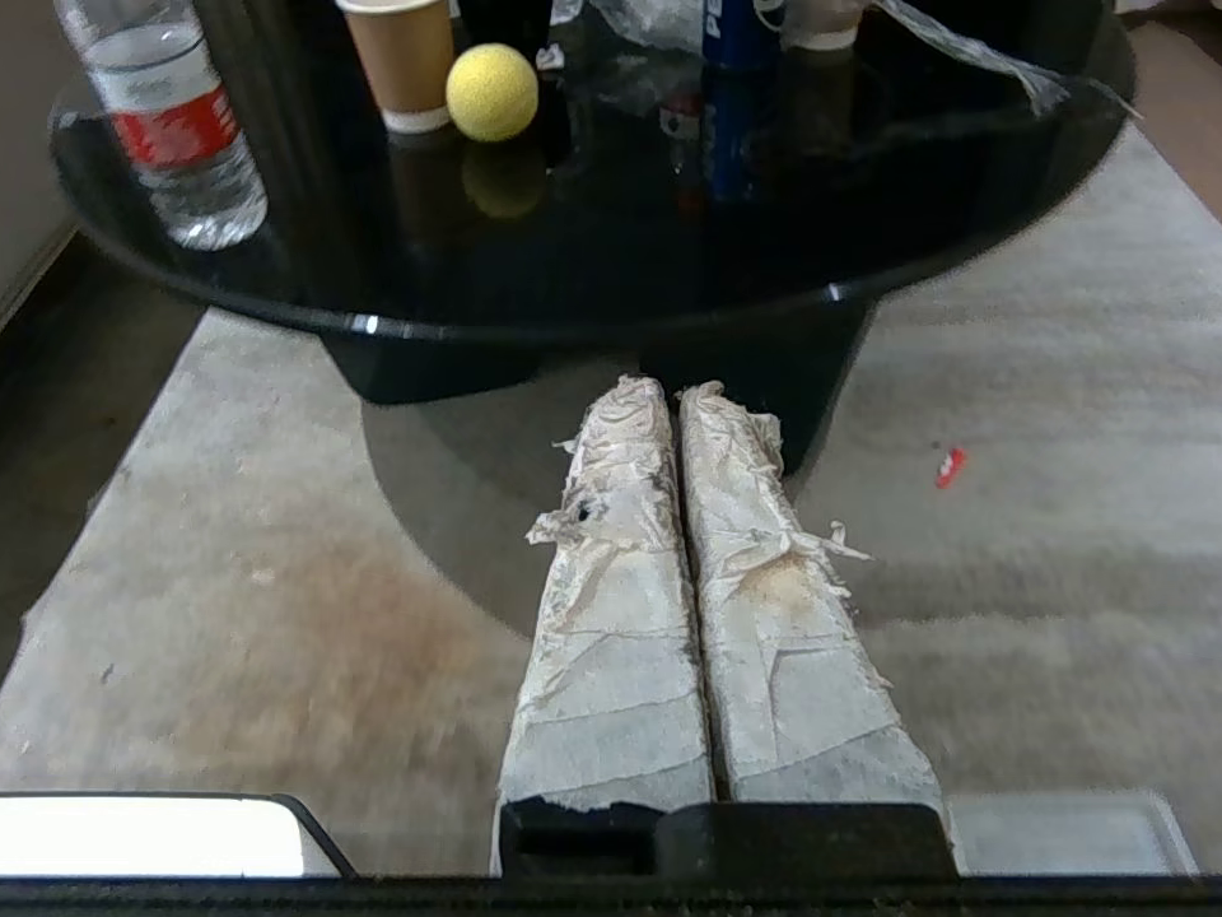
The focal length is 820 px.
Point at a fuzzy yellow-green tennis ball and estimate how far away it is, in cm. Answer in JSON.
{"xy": [491, 91], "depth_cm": 57.7}
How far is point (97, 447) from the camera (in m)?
1.04
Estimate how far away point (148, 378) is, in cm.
112.5
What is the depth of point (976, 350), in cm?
105.1
